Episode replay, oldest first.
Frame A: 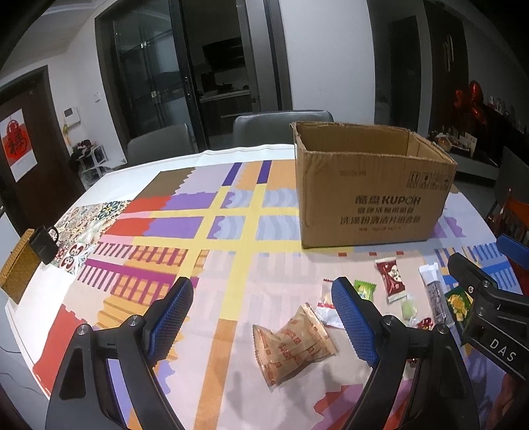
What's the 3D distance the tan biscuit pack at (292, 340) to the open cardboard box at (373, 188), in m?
around 0.193 m
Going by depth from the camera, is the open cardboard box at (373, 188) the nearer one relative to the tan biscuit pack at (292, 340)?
no
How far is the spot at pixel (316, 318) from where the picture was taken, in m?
around 0.200 m
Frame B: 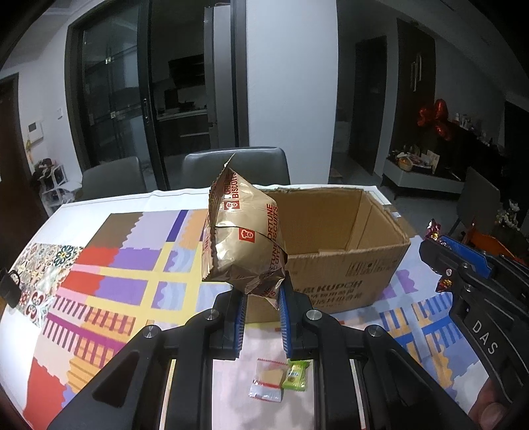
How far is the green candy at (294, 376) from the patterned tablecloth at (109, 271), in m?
around 0.433 m
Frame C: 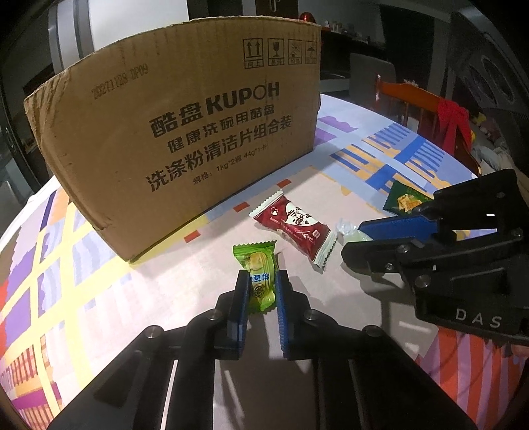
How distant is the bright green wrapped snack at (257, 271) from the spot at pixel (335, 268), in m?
around 0.057 m
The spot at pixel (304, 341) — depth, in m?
around 0.067 m
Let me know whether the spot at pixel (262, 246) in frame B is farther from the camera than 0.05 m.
yes
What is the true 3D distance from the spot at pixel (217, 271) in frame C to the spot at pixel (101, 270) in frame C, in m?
around 0.118 m
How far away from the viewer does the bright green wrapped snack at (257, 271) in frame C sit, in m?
around 0.121 m
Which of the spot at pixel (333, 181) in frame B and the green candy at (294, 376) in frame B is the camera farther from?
the spot at pixel (333, 181) in frame B
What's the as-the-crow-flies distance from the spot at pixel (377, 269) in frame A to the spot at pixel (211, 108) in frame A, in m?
around 3.564 m
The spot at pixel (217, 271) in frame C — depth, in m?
around 0.141 m
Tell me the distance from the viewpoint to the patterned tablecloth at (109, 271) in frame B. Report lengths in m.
around 0.365 m
